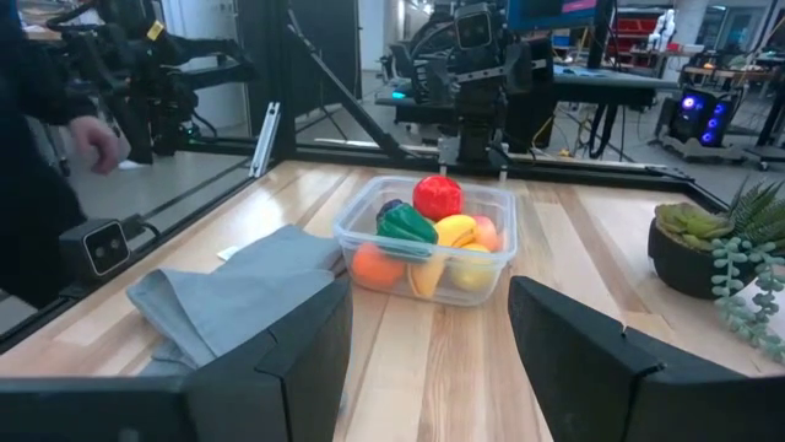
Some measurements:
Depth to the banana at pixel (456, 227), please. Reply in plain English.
Measured from the camera, the banana at pixel (456, 227) is 39.2cm away.
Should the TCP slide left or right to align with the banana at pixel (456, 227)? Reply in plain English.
From the hand's current position, the banana at pixel (456, 227) is to the right.
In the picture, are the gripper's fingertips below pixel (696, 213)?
Yes.
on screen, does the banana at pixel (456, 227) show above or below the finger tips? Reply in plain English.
In the image, the banana at pixel (456, 227) is above the finger tips.
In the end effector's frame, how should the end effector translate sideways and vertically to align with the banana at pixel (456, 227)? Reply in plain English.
To center the banana at pixel (456, 227) on the tool axis, the gripper moves 5.1cm right and 8.6cm down.
